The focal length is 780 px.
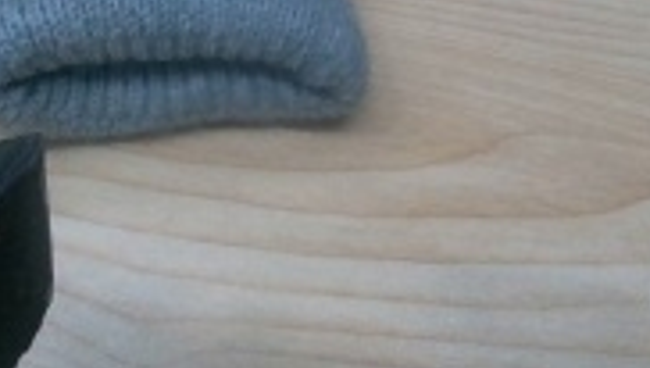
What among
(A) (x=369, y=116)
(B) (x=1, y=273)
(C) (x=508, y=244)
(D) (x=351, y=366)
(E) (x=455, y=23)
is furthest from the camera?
(E) (x=455, y=23)

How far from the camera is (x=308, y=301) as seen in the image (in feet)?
0.47

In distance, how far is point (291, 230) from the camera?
0.505 ft

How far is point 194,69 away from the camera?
158 mm

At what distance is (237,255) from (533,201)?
0.06m

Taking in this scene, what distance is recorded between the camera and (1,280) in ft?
0.26

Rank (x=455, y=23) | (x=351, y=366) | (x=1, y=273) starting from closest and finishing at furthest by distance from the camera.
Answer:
(x=1, y=273)
(x=351, y=366)
(x=455, y=23)

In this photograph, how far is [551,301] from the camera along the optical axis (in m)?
0.15

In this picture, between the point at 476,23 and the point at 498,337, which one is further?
the point at 476,23

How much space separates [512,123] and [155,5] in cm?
8.4

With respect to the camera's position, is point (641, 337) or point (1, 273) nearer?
point (1, 273)

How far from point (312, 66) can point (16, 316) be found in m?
0.09

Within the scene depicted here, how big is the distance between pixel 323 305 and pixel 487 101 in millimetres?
69

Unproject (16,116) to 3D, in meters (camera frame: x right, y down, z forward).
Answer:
(-0.063, -0.014, 0.153)

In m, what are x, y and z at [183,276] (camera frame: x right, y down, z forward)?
(-0.026, 0.017, 0.145)

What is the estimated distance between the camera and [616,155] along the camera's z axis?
0.574ft

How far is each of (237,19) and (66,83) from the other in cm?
3.7

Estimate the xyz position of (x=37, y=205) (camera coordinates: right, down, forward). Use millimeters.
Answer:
(-34, 2, 89)

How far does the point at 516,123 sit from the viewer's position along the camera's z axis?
179mm

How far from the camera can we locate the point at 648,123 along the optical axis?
7.21 inches

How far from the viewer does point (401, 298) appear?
0.14 meters

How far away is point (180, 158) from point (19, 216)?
80 millimetres

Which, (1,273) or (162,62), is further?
(162,62)
